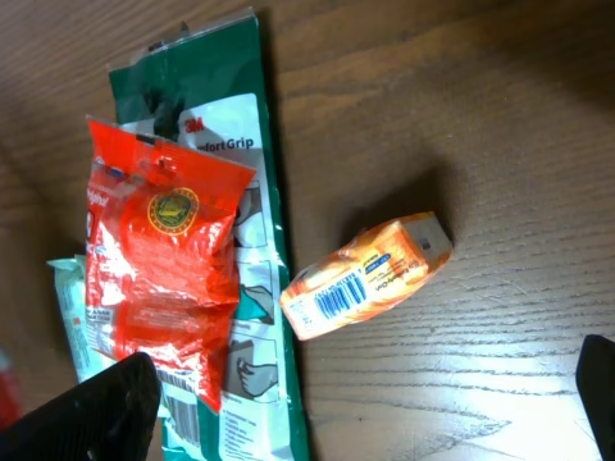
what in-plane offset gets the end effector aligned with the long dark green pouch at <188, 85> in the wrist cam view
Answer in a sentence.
Translate 104 mm left and 46 mm up.
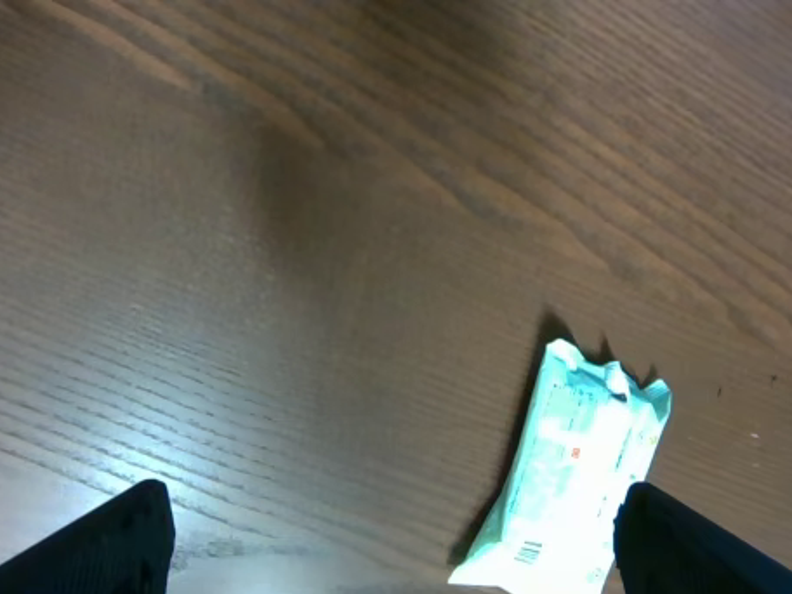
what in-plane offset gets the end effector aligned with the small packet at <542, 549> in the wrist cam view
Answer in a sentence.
Translate 75 mm right and 153 mm down.
